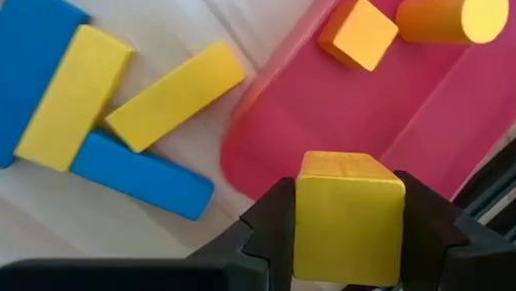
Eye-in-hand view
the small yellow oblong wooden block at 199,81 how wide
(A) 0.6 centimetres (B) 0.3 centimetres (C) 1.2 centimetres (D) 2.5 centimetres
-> D
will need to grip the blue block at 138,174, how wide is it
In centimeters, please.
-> 2.6 centimetres
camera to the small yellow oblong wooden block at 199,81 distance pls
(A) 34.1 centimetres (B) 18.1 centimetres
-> B
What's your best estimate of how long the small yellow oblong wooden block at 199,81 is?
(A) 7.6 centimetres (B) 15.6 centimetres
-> A
